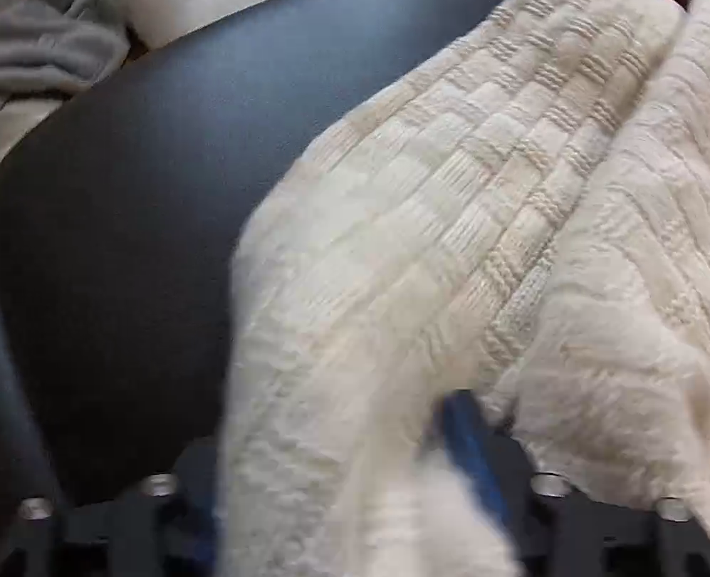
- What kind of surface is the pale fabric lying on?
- A smooth black surface
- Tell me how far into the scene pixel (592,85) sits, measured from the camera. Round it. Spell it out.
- fifteen centimetres
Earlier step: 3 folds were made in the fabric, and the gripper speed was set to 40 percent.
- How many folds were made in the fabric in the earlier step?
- 3 folds were made in the fabric.
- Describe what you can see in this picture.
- A cream, textured knit fabric lies over a smooth black surface, with dark gripper parts and a bit of blue at the bottom and some grey fabric in the top left corner.
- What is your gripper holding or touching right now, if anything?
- It appears to be touching a cream-coloured knitted fabric.
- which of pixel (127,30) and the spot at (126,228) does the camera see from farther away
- pixel (127,30)
